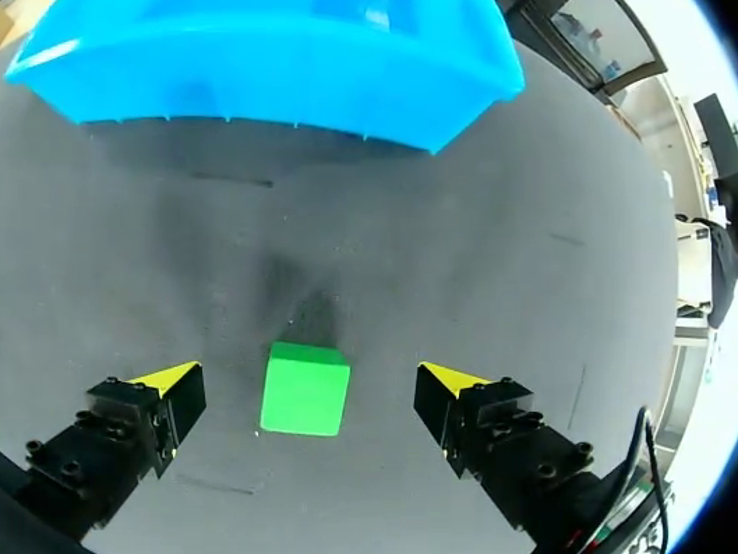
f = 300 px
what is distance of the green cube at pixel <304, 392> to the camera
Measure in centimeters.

9.4

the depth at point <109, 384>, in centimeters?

5.4

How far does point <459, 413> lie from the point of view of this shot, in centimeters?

8.0

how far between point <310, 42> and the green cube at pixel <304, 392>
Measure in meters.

0.114

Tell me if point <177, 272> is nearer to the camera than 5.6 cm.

no

